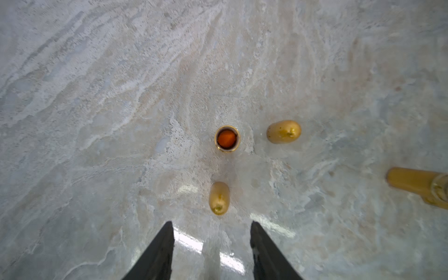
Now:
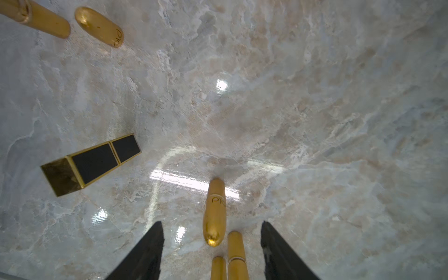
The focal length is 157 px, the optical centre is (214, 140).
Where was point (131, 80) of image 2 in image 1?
[227, 236]
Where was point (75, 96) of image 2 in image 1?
hidden
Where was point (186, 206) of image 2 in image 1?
out of view
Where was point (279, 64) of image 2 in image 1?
[390, 256]
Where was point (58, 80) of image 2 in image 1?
[148, 219]
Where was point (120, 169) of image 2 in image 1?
out of view
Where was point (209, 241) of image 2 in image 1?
moved
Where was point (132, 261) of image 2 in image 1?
on the gripper
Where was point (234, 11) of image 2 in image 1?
[346, 196]
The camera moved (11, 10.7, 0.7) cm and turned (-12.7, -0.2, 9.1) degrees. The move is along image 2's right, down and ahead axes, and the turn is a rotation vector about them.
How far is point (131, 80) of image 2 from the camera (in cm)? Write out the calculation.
Same point in image 1: (227, 236)
Lens distortion: small, but non-square pixels can throw off triangulation
Estimated depth ≈ 16.2 cm
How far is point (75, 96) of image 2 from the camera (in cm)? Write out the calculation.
Same point in image 1: hidden, so can't triangulate
Estimated depth ≈ 16.9 cm
